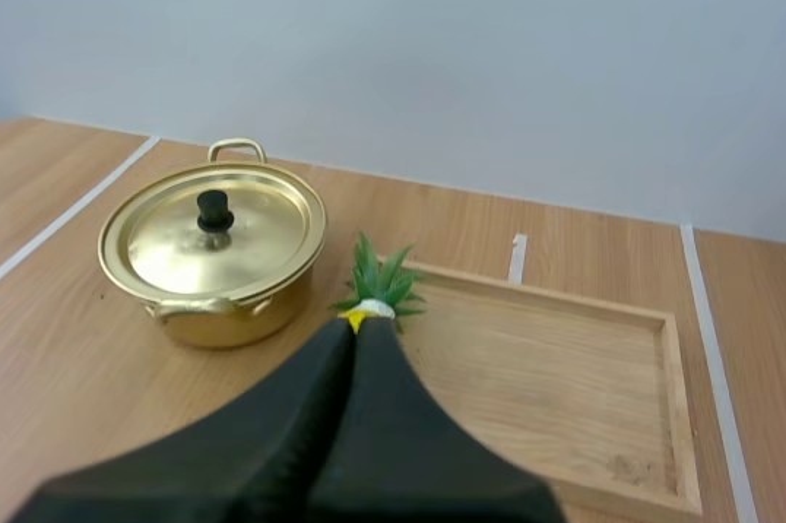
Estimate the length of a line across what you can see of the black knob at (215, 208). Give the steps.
Physical span ≈ 3.2 cm
Endpoints: (215, 190), (215, 231)
Span in the image = 231 - 190 = 41 px
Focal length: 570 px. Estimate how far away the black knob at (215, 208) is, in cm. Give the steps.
Depth = focal length × physical span / span in the image = 570 × 3.2 / 41 = 44.5 cm
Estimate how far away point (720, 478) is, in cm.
37.1
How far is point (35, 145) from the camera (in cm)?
66.6
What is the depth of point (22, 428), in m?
0.39
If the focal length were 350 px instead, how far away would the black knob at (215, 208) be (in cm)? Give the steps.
Depth = focal length × physical span / span in the image = 350 × 3.2 / 41 = 27.3 cm
